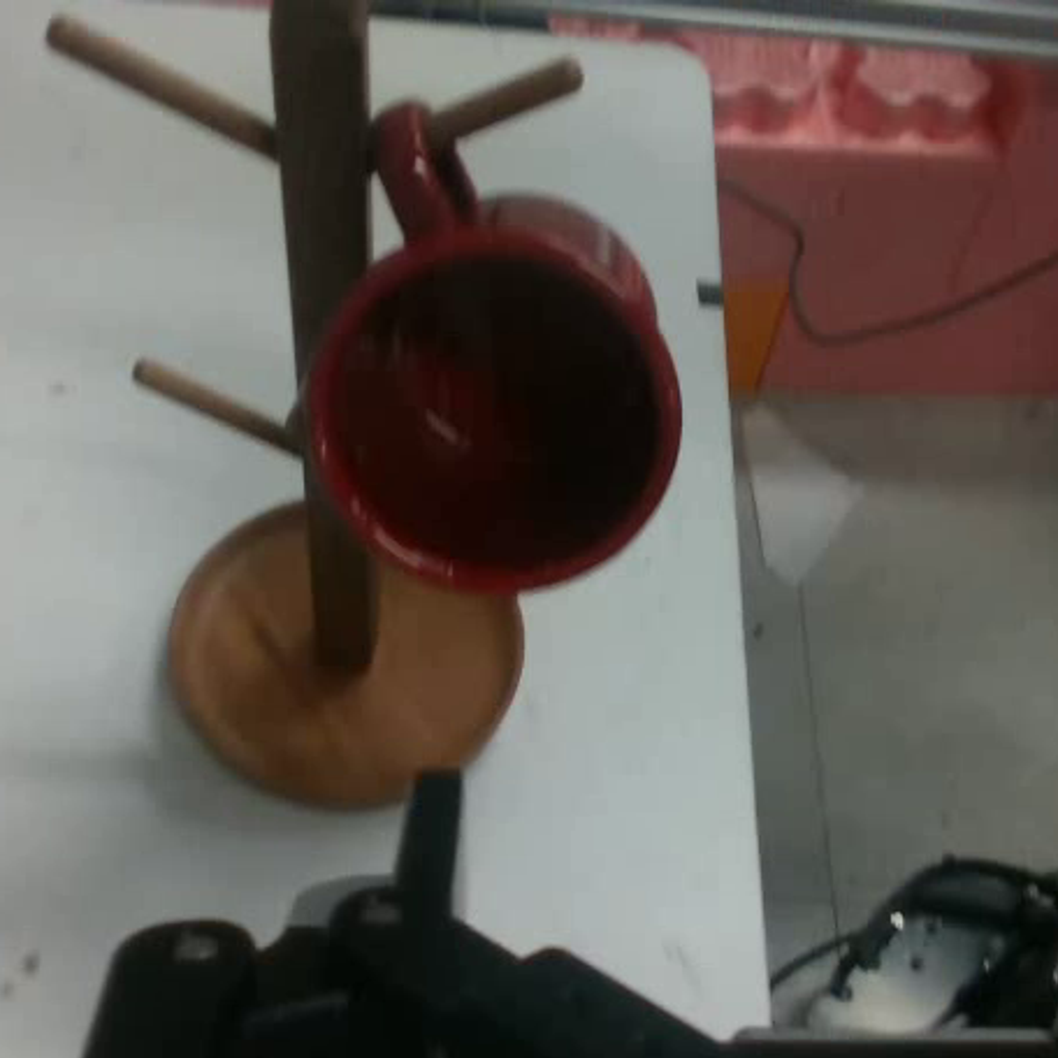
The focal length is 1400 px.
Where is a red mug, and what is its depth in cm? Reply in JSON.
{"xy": [495, 411], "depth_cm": 45.7}
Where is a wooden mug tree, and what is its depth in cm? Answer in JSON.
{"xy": [335, 674], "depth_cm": 58.7}
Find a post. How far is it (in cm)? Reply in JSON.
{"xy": [319, 35], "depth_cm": 33.1}
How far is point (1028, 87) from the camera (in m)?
1.19
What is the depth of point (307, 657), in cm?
59.0
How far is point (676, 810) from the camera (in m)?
0.58
